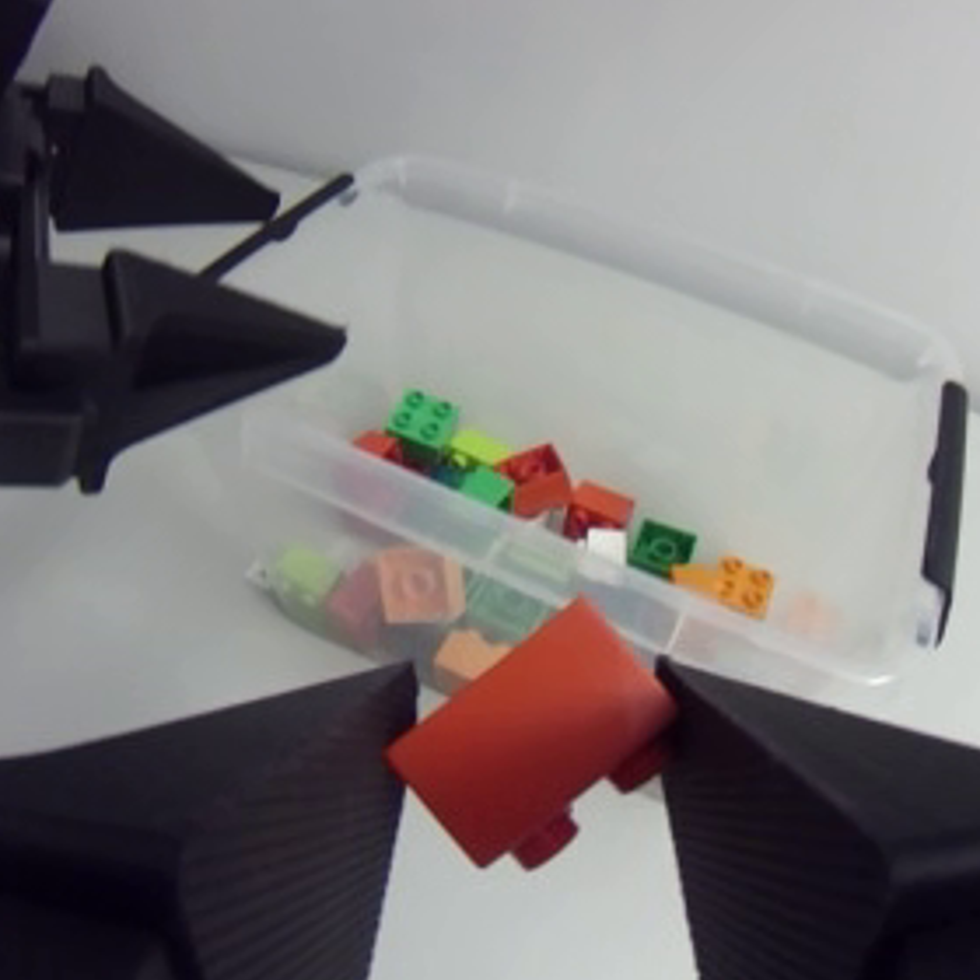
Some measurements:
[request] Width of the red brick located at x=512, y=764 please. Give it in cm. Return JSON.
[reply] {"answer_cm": 2.0}
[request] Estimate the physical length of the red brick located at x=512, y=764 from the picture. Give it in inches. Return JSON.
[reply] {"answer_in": 1.3}
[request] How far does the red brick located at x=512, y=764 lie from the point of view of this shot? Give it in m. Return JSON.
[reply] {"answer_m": 0.094}
